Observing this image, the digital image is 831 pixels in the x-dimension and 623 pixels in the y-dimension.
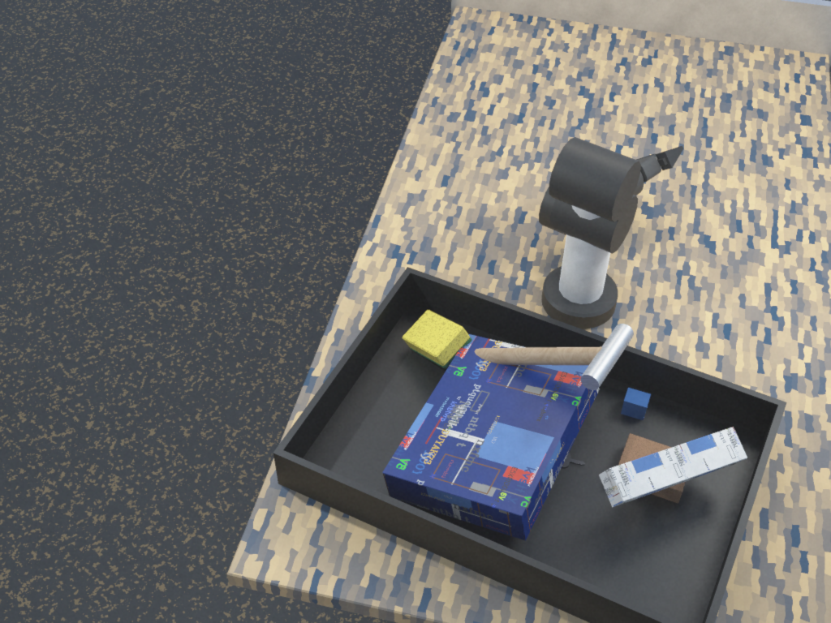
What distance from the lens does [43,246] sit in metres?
3.03

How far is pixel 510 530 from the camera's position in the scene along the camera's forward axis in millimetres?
1359

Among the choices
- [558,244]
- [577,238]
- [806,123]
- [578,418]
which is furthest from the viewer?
[806,123]

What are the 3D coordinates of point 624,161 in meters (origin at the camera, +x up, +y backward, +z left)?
(0.207, -1.447, -0.290)

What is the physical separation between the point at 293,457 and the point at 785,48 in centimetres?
145.2

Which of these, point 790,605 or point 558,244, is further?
point 558,244

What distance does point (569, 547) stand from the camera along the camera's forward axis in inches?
54.93

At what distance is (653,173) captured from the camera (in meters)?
1.75

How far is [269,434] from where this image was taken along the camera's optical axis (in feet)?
8.46

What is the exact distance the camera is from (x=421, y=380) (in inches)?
62.53

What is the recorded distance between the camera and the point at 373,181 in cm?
323.7

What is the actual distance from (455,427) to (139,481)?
128.0 cm

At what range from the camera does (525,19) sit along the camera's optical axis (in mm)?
2283

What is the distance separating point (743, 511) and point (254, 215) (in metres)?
2.07

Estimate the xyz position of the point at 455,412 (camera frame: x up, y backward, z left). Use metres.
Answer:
(-0.142, -1.470, -0.057)

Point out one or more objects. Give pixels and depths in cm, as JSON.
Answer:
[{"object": "box", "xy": [491, 440], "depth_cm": 142.1}, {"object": "block", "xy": [635, 403], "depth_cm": 152.1}]

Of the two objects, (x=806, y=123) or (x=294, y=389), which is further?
(x=294, y=389)

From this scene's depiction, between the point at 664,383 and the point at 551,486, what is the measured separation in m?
0.26
